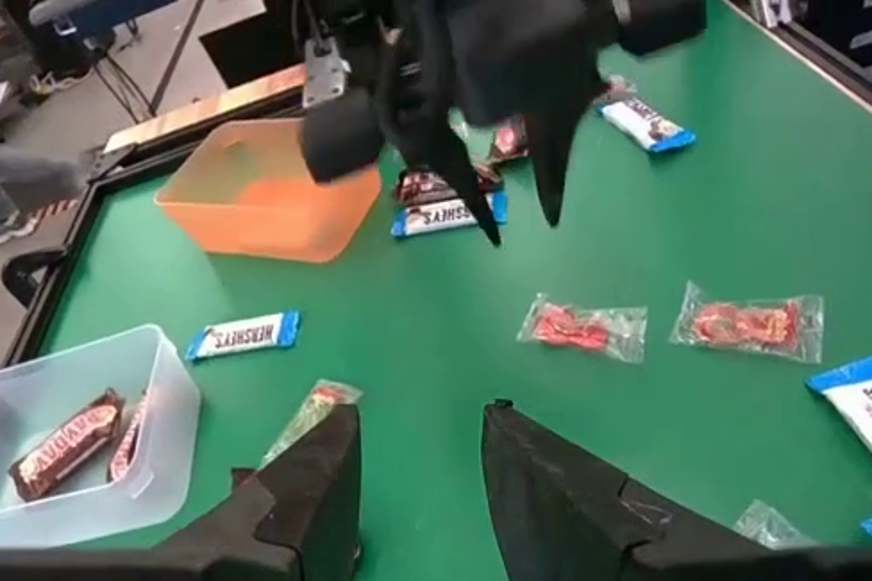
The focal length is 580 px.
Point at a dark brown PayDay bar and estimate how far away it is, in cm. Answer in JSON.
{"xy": [40, 471], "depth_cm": 41.4}
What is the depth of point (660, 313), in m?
0.357
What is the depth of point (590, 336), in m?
0.361
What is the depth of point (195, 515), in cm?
37.4
